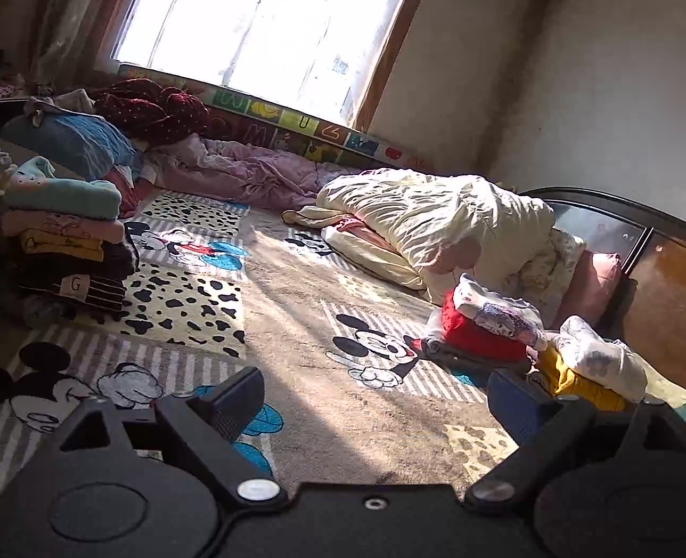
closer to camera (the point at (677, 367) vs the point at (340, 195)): The point at (677, 367).
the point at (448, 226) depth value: 45 in.
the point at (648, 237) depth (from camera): 41 in.
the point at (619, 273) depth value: 42 in.
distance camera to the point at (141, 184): 45 in.
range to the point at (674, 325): 34 in.
